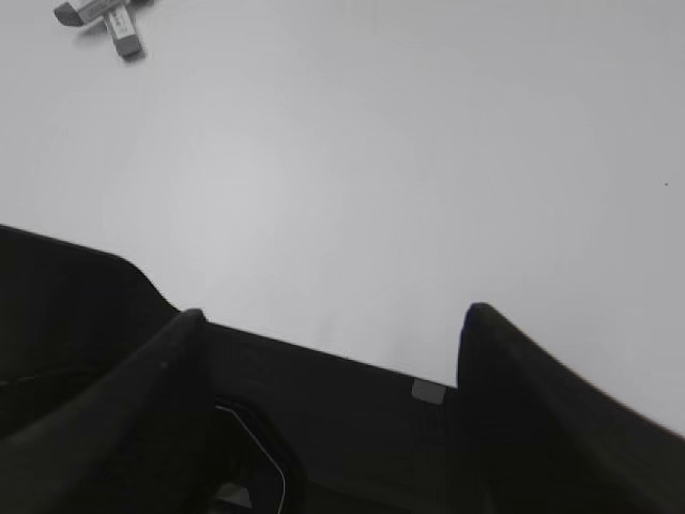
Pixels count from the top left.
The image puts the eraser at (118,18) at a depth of 35.4cm.
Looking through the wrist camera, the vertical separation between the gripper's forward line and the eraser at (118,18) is 6.0cm up.
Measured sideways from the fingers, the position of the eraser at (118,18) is 14.2cm left.
